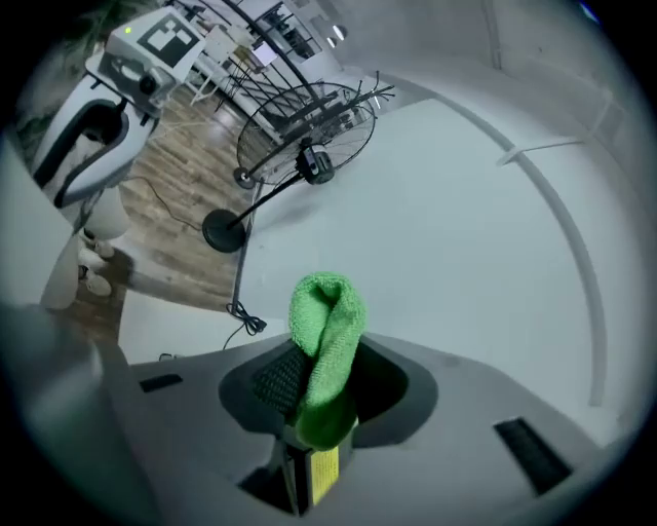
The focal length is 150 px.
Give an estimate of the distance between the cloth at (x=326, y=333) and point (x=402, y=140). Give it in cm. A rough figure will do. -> The distance is about 130 cm.
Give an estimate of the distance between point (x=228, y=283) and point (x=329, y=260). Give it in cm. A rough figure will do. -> The distance is about 97 cm.
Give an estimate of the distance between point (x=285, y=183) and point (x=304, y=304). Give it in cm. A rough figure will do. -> The distance is about 97 cm.
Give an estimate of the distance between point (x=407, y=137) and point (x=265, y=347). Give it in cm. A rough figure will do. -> The distance is about 136 cm.
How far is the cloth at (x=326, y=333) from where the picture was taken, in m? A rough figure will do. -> I'd estimate 0.09 m.
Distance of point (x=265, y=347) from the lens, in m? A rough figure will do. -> 0.08 m.
